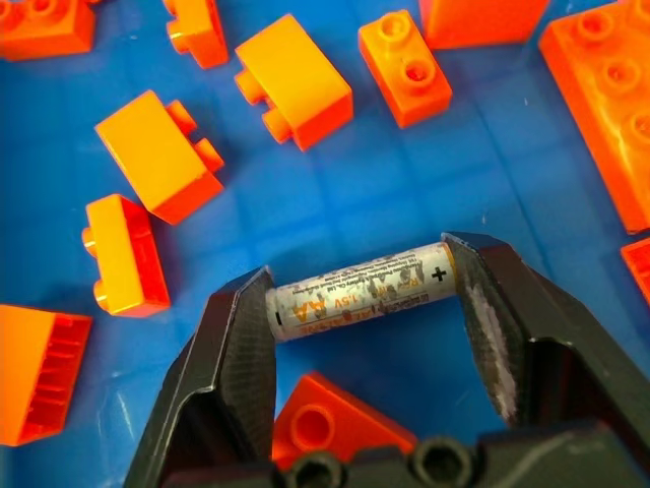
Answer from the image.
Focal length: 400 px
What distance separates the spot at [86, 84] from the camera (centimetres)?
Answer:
roughly 13.4 cm
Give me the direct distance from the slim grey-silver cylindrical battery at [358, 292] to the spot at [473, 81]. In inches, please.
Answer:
roughly 3.0 in
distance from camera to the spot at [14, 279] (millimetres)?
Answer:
roughly 118 mm
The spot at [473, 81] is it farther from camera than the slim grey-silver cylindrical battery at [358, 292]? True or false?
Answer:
true
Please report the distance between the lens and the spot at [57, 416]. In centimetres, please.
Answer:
roughly 10.5 cm
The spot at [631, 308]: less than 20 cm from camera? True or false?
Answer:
true
